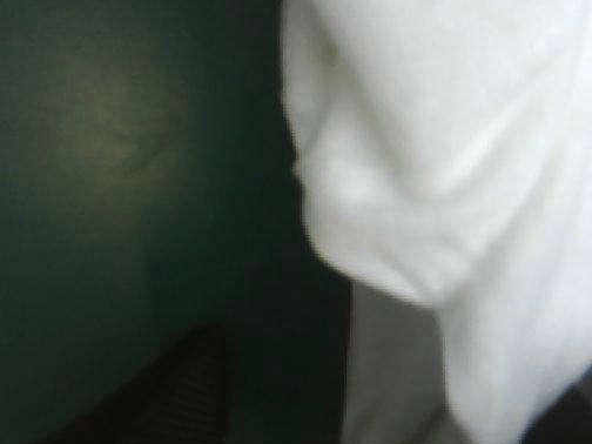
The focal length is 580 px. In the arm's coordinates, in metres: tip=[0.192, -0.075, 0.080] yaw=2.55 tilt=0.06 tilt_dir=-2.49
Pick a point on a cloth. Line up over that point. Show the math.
Cloth: at (523, 134)
Going straight down, the gripper lands at: (378, 366)
Offset right in the image ~ 0.019 m
Offset up in the image ~ 0.052 m
Image right, in the arm's axes = (cos(yaw), sin(yaw)) = (cos(2.55), sin(2.55)) = (-0.830, 0.558)
Image up, in the arm's axes = (-sin(yaw), cos(yaw)) = (-0.558, -0.830)
Move = offset right * image right + offset up * image up = 0.019 * (-0.830, 0.558) + 0.052 * (-0.558, -0.830) = (-0.045, -0.033) m
Goal = tip + move = (0.192, -0.075) + (-0.045, -0.033) = (0.147, -0.108) m
Length of the move = sqrt((-0.045)**2 + (-0.033)**2) = 0.056 m
Lined up before the move (within 0.02 m)? 0.056 >= 0.02, so no
